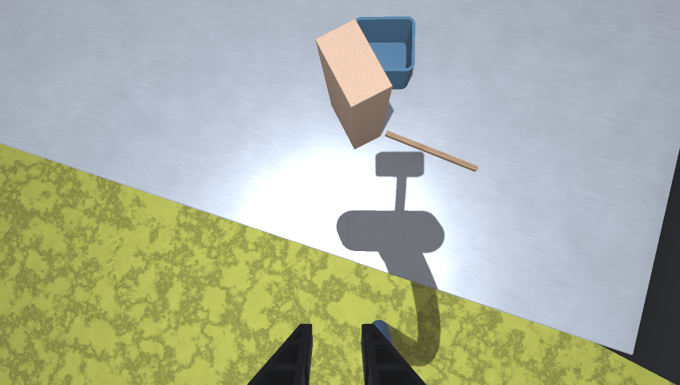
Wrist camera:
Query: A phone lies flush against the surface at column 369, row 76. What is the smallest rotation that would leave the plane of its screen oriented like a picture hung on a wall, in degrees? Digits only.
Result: 90
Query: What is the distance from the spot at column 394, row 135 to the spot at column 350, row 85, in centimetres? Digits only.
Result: 21.1
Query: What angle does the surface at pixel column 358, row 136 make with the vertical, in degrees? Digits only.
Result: 0
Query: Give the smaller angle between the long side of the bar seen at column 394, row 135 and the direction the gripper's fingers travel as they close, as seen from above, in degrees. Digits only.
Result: 23
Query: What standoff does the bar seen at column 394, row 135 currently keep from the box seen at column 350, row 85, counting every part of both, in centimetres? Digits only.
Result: 0.9
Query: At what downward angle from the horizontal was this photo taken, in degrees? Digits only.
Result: 83
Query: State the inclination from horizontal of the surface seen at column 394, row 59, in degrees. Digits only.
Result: 0
